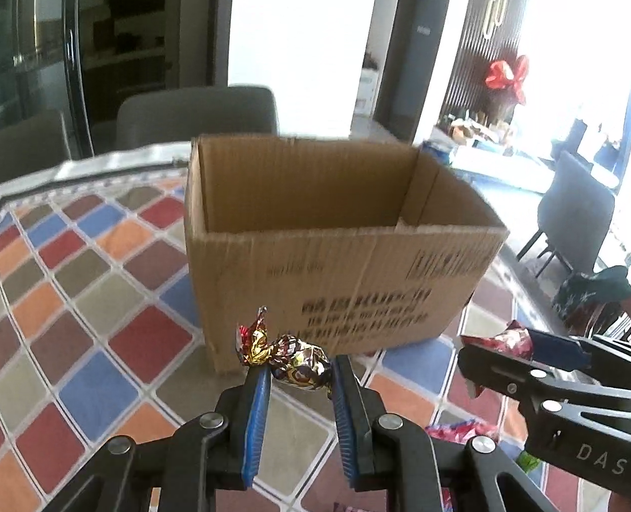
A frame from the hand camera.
(1) Based on this photo, what's the distance between the spot at (314, 103) and the spot at (538, 137)? [meters] Roughly is fine. Use a full sentence.
Solution: As the crow flies, the spot at (314, 103) to the spot at (538, 137) is 2.69 m.
(2) What distance separates the spot at (267, 143) from the spot at (385, 237)? [meters] Roughly is fine. Use a full sentence.
Solution: The direct distance between the spot at (267, 143) and the spot at (385, 237) works out to 0.15 m.
(3) Estimate how far the spot at (53, 308) lies from the spot at (525, 110) in the physical scene. [meters] Roughly is fine. Use a full sentence.
Solution: The vector from the spot at (525, 110) to the spot at (53, 308) has a length of 3.38 m.
(4) How far does the spot at (385, 237) lie from the point of view of this shot? [meters] Roughly is fine. Tell me briefly.
Solution: The spot at (385, 237) is at a depth of 0.17 m.
(5) How far off is the spot at (314, 103) from whoever took this picture? [meters] Roughly is fine. Use a full sentence.
Solution: The camera sees the spot at (314, 103) at a depth of 1.33 m.
(6) In this picture, how far from the camera is the spot at (267, 143)? [meters] Roughly is fine. Use a full sentence.
Solution: From the viewpoint of this photo, the spot at (267, 143) is 0.26 m away.
